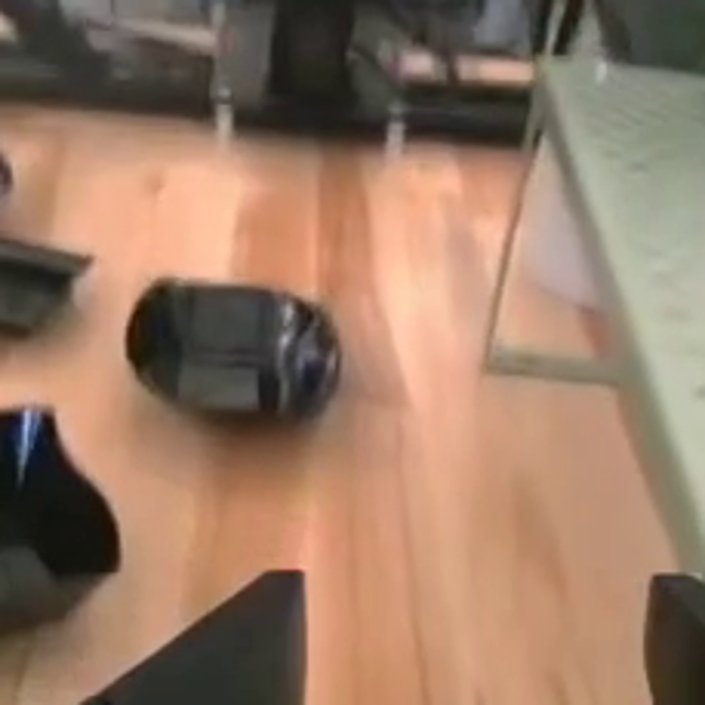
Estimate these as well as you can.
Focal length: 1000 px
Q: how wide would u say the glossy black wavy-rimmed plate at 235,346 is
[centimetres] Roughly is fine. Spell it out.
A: Nine centimetres.
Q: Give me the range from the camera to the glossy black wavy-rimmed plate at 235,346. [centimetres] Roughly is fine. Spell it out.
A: Forty-one centimetres.
